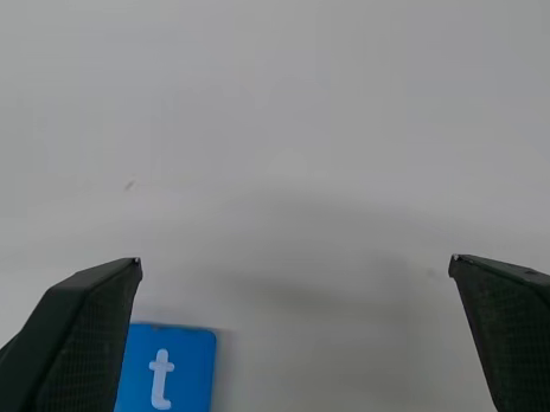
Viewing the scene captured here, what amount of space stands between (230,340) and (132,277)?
6.1cm

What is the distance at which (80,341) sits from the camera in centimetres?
6.6

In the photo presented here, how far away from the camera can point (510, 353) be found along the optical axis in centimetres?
8.1

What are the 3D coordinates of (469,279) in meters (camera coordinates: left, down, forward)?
(-0.040, 0.015, 0.098)

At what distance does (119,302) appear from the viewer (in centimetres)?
8.6

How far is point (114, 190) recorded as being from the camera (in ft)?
0.533

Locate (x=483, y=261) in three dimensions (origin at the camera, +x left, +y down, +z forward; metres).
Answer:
(-0.042, 0.011, 0.097)

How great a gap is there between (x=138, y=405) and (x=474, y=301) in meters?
0.095

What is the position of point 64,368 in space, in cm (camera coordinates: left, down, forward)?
(2.9, 2.2, 6.1)

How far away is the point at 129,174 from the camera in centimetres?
16.5

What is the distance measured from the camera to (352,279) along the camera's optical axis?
0.159 meters

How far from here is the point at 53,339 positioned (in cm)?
6.2

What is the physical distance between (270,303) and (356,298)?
0.028m

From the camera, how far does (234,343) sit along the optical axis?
0.147m

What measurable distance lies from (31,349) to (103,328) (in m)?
0.016

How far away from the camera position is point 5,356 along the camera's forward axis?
0.060m
